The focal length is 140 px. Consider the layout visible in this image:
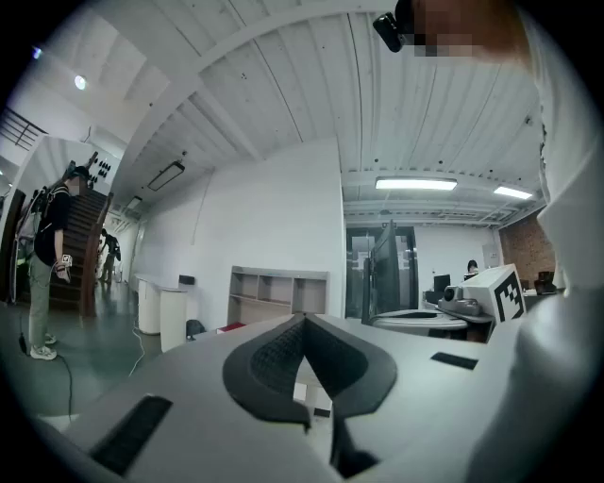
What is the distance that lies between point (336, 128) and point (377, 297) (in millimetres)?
1948

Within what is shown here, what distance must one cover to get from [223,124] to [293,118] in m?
0.896

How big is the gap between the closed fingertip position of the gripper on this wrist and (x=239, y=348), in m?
0.065

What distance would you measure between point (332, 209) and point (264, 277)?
86.2cm

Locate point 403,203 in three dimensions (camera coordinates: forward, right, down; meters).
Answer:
(2.448, 2.070, -0.794)

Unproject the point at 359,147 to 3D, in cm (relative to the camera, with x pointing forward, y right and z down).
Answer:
(164.4, 79.5, -129.4)

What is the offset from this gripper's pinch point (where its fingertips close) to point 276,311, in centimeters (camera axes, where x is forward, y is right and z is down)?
(104.1, -21.1, 54.7)

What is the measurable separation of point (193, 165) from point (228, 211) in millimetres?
1419

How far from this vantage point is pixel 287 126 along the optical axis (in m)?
1.433

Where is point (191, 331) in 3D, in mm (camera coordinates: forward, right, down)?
(1187, -1207, 985)

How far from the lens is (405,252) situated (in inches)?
125.25

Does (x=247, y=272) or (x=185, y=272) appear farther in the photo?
(x=185, y=272)

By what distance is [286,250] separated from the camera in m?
1.279

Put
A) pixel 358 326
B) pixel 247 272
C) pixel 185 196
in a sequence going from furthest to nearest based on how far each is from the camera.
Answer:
pixel 185 196
pixel 247 272
pixel 358 326

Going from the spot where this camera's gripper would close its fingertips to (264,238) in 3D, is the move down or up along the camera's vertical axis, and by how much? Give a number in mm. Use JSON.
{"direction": "up", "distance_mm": 97}

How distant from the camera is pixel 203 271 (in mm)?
1575

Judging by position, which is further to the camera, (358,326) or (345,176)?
(345,176)

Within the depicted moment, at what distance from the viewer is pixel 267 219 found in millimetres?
1444

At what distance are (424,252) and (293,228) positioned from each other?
146.40 inches

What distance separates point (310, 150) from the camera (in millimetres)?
1549

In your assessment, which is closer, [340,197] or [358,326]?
[358,326]

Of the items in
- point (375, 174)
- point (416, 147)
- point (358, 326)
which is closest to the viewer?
point (358, 326)

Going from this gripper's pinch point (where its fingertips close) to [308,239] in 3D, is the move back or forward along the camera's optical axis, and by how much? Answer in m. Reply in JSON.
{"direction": "forward", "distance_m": 1.133}

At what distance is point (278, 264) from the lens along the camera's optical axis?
1.266 metres

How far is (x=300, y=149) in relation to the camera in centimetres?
160.1

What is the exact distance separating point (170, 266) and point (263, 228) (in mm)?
1947

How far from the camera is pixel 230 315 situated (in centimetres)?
117.5
